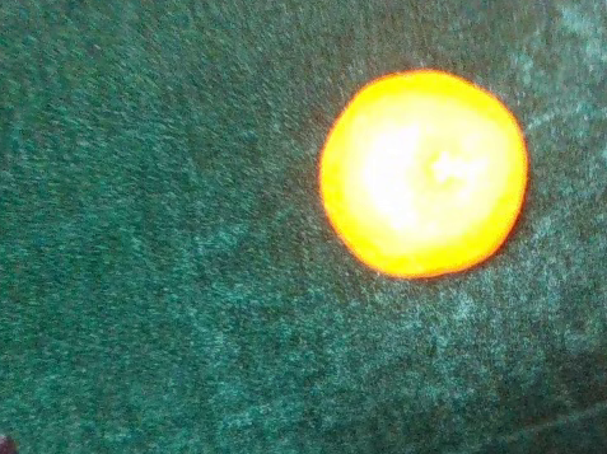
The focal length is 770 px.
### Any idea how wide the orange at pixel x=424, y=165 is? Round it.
7 centimetres

